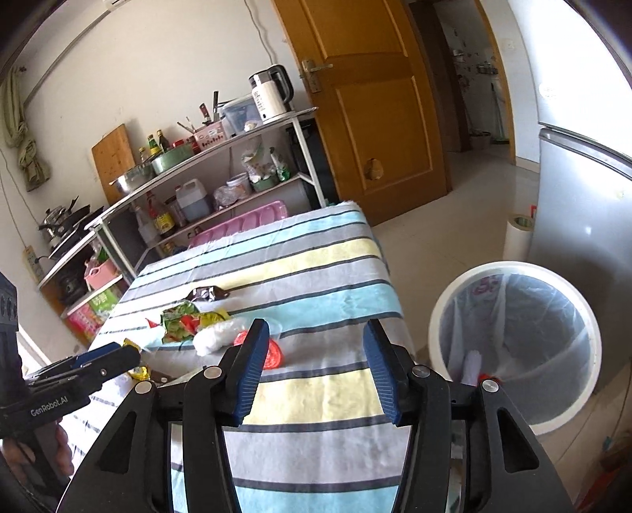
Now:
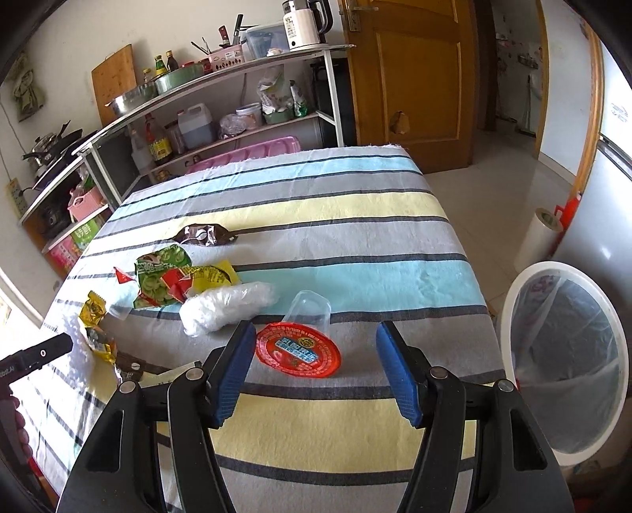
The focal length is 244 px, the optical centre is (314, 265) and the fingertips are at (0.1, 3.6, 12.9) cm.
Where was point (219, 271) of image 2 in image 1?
[217, 314]
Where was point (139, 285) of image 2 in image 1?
[165, 327]
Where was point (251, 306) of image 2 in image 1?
[236, 332]
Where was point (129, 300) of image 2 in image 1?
[157, 342]
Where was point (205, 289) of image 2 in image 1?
[208, 325]
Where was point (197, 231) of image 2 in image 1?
[201, 291]
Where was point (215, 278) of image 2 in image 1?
[214, 318]
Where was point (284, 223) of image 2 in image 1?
[260, 280]
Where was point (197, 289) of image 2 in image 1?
[203, 325]
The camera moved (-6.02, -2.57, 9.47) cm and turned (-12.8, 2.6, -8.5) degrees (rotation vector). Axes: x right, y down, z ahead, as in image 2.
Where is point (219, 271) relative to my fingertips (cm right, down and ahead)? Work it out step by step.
In image 1: (217, 314)
Lens distortion: too large to triangulate
Depth by eye ≈ 18.0 cm
Right of the camera ≈ -7.4 cm
Down from the camera ≈ 0.5 cm
From the fingertips = (right, down, depth) - fingertips = (-7.4, 0.5, 18.0) - (0.1, 3.6, 12.9) = (-7.5, -3.1, 5.1) cm
Would the fingertips close on that exact spot? no
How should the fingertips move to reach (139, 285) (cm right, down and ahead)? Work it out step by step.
In image 1: (165, 327)
Lens distortion: too large to triangulate
Depth by eye ≈ 16.9 cm
Right of the camera ≈ -15.0 cm
Down from the camera ≈ 1.7 cm
From the fingertips = (right, down, depth) - fingertips = (-15.0, 1.7, 16.9) - (0.1, 3.6, 12.9) = (-15.1, -1.9, 4.0) cm
Would the fingertips close on that exact spot? no
